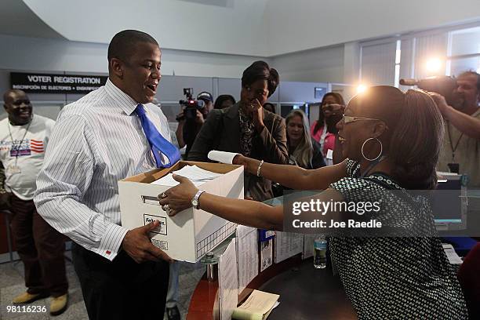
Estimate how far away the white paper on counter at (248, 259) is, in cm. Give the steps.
Edge pixels: (239, 225), (241, 291)
Actual size ≈ 25.0 cm
Apparent size = √((241 - 239)² + (291 - 225)²) = 66 px
Focal length ≈ 350 px
Depth = focal length · actual size / apparent size = 350 · 25.0 / 66 = 132.6 cm
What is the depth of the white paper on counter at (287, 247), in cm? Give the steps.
Edge pixels: (278, 231), (278, 263)
Actual size ≈ 13.8 cm
Apparent size = 263 - 231 = 32 px
Depth = focal length · actual size / apparent size = 350 · 13.8 / 32 = 150.9 cm
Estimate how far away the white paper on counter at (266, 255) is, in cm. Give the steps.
Edge pixels: (266, 240), (266, 269)
Actual size ≈ 11.9 cm
Apparent size = 269 - 240 = 29 px
Depth = focal length · actual size / apparent size = 350 · 11.9 / 29 = 143.6 cm
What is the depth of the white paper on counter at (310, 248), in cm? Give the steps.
Edge pixels: (309, 234), (306, 258)
Actual size ≈ 11.2 cm
Apparent size = √((309 - 306)² + (258 - 234)²) = 24 px
Depth = focal length · actual size / apparent size = 350 · 11.2 / 24 = 163.3 cm
